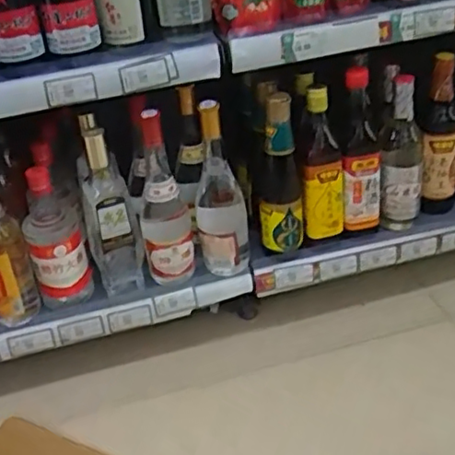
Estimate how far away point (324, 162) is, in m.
0.879
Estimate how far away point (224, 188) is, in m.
0.849
